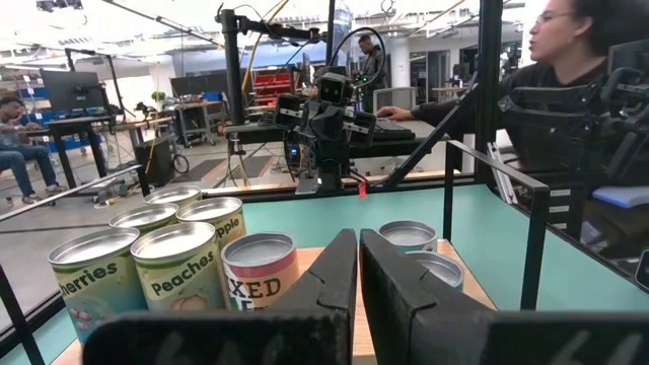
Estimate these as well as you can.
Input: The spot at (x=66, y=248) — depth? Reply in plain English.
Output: Measured from the camera, the spot at (x=66, y=248) is 28.3 cm away.
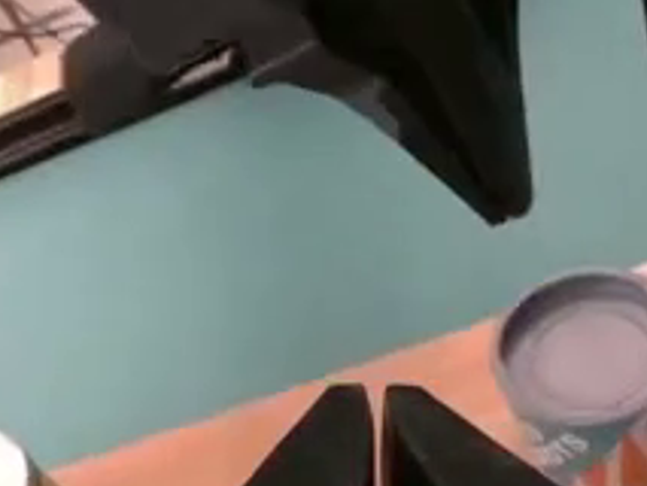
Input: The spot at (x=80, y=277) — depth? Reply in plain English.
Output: Measured from the camera, the spot at (x=80, y=277) is 62.0 cm away.
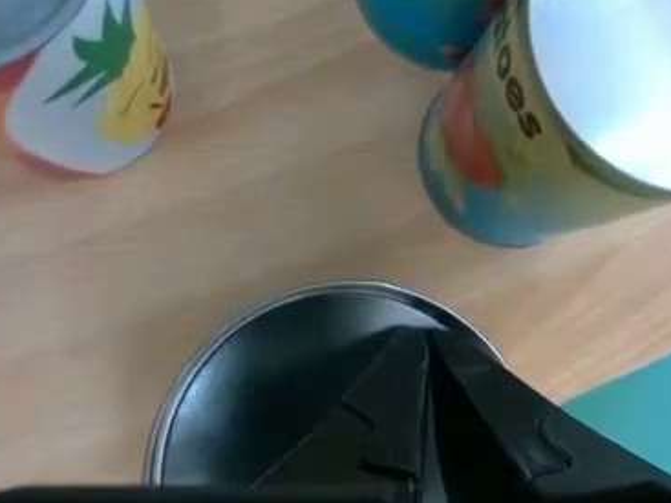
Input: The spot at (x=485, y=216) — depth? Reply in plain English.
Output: Measured from the camera, the spot at (x=485, y=216) is 18.2 cm away.
